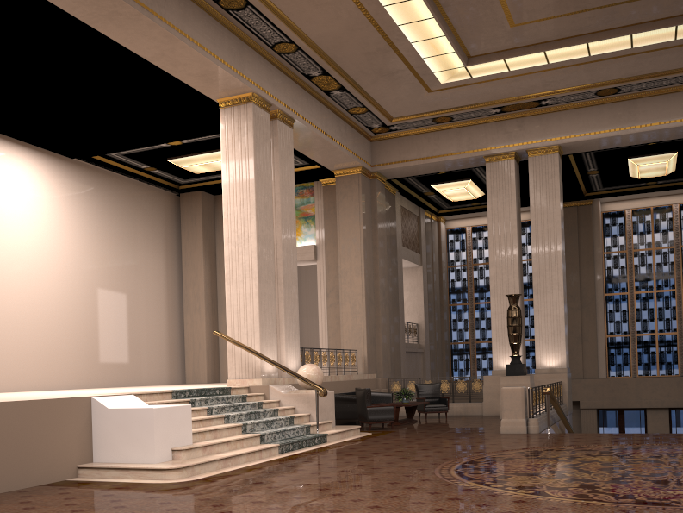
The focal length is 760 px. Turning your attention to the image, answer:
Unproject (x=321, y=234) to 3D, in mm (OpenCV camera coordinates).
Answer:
(-539, -588, 20782)

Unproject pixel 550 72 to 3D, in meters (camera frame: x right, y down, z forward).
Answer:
(4.39, -3.80, 16.84)

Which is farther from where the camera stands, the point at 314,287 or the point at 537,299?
the point at 314,287

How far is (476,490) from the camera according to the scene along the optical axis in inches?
277

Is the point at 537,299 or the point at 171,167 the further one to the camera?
the point at 171,167

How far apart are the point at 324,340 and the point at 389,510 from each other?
46.9 ft

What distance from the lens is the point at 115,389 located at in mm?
15055

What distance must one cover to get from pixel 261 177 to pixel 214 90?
1737 mm

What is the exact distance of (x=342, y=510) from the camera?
20.2ft

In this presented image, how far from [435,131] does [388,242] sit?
10.9 feet

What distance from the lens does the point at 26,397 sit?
9432 millimetres

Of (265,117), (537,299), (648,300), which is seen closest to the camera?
(265,117)

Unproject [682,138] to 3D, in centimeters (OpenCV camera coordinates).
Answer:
(794, -269, 1855)

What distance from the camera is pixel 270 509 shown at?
20.7 feet

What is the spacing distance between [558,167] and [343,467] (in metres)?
11.9

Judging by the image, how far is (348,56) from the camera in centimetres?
1551

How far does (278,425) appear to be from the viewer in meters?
12.1

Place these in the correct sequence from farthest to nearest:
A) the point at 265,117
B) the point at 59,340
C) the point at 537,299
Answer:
the point at 537,299 → the point at 59,340 → the point at 265,117

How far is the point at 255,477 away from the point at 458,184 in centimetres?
1523

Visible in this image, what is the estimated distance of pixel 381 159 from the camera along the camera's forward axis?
2017 cm

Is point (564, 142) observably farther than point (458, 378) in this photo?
No

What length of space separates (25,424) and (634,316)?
2070cm

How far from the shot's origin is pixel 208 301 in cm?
2125
